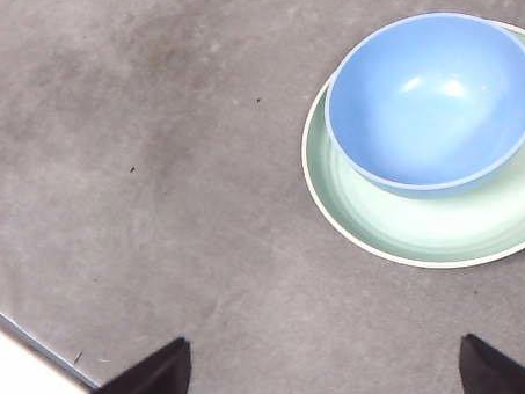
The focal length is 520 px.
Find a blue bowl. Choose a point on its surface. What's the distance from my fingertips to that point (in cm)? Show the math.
Where the fingertips would meet: at (328, 353), depth: about 12.3 cm
Blue bowl: at (435, 99), depth: about 40.7 cm
Ahead = object depth - fingertip depth = 40.7 - 12.3 = 28.4 cm
Right of the fingertips: about 8.5 cm
Down from the fingertips: about -13.0 cm
Straight-line distance = sqrt(ahead^2 + right^2 + down^2) = sqrt(28.4^2 + 8.5^2 + (-13.0)^2) = 32.4 cm
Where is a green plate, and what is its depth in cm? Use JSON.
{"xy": [479, 224], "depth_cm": 35.7}
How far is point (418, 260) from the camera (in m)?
0.33
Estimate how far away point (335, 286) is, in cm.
36.3
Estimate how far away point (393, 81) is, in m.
0.40
